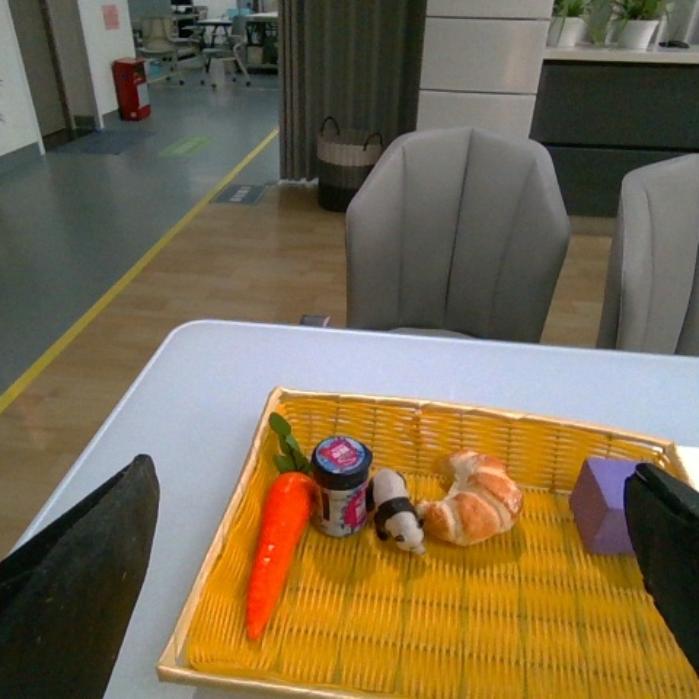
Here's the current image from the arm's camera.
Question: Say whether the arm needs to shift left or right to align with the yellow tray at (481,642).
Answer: right

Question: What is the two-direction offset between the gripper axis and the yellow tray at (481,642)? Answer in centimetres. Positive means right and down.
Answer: (10.0, 32.1)

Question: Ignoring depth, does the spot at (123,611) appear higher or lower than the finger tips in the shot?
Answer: lower

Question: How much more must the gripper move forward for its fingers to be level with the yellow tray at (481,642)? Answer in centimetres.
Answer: 18.3

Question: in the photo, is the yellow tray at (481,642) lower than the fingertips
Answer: yes

